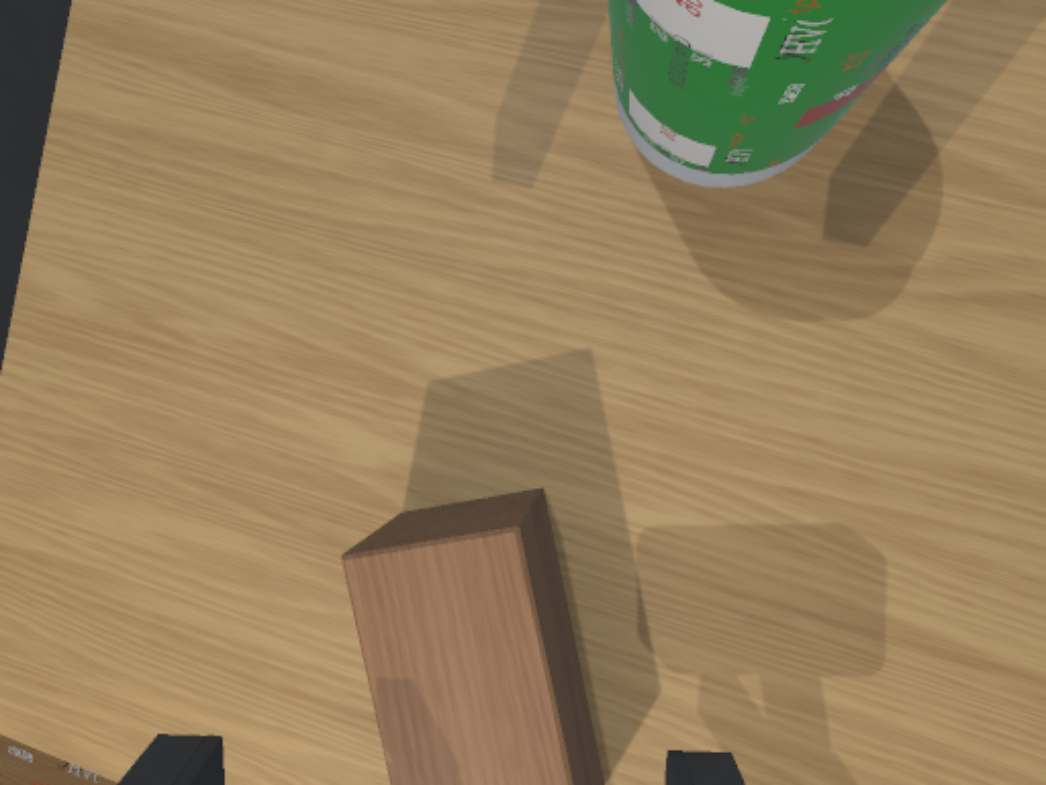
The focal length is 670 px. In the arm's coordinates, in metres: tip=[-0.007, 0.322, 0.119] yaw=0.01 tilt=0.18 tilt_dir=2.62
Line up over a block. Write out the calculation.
Block: at (472, 647)
Going straight down, the gripper lands at: (514, 618)
Offset right in the picture ≈ -0.010 m
Offset up in the picture ≈ -0.008 m
Picture right, in the arm's axes = (cos(yaw), sin(yaw)) = (cos(0.01), sin(0.01)) = (1.000, 0.010)
Picture up, in the arm's axes = (-sin(yaw), cos(yaw)) = (-0.010, 1.000)
Move = offset right · picture right + offset up · picture up = -0.010 · (1.000, 0.010) + (-0.008) · (-0.010, 1.000) = (-0.010, -0.008) m
New position = tip + move = (-0.007, 0.322) + (-0.010, -0.008) = (-0.017, 0.314) m
Length of the move = √((-0.010)² + (-0.008)²) = 0.013 m
Lined up before the move (within 0.02 m)? 0.013 < 0.02, so yes
